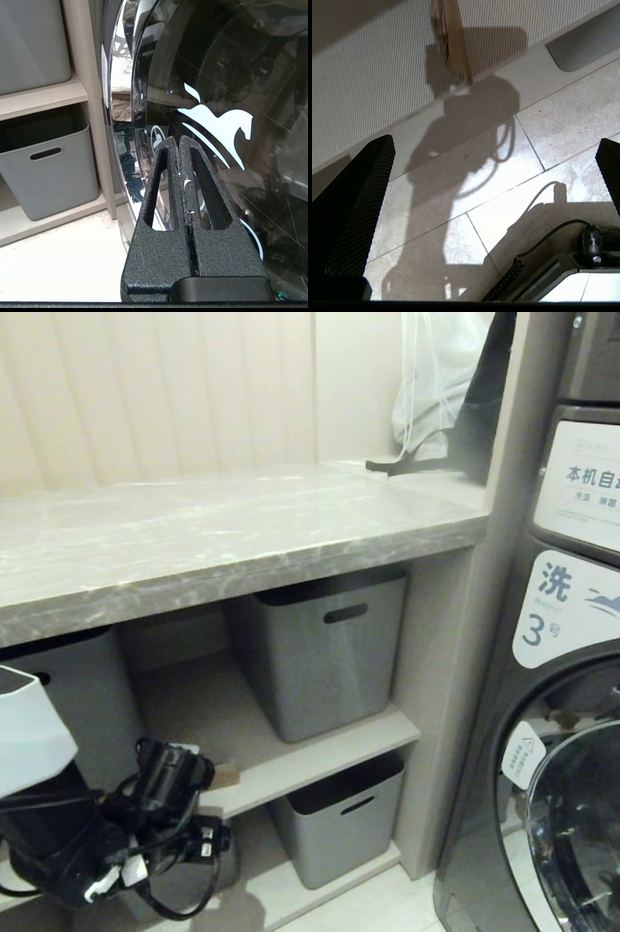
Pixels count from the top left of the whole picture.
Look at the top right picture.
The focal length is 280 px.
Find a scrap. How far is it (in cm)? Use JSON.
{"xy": [451, 39], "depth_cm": 16.6}
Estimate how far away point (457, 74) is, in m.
0.170
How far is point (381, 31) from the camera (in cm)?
17.1
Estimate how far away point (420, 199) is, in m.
0.586
